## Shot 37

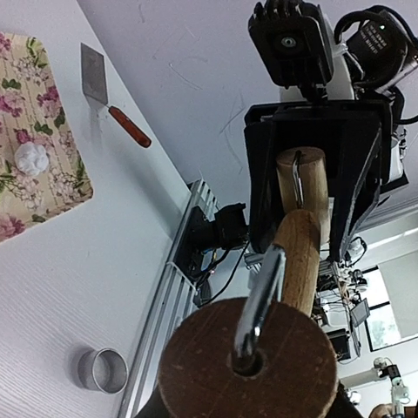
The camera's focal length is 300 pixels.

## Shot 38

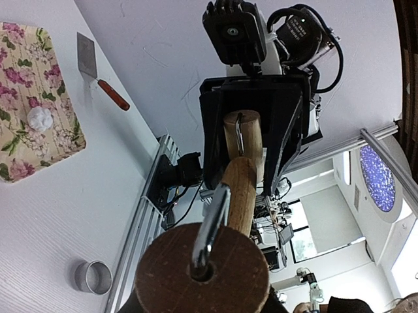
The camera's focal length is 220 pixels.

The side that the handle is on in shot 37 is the left.
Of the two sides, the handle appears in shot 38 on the left.
